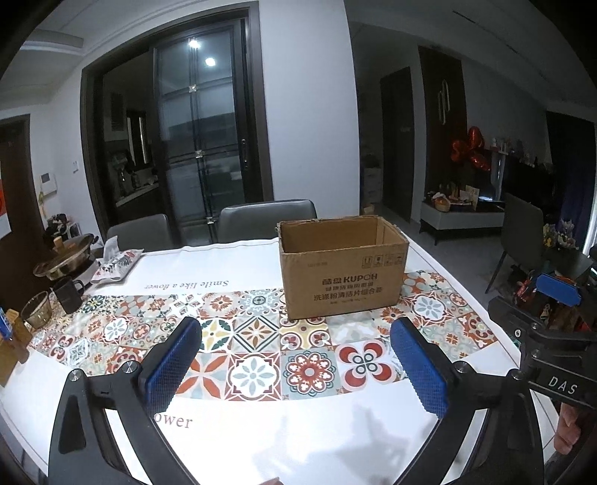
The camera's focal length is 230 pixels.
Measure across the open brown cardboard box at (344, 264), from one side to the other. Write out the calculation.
Actual size ~ 20.8 cm
Edge pixels: (341, 217), (348, 313)
Size in pixels = sqrt((348 - 341)**2 + (313 - 217)**2) = 96 px
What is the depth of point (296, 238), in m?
0.51
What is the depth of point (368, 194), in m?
3.59
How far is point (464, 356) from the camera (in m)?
0.30
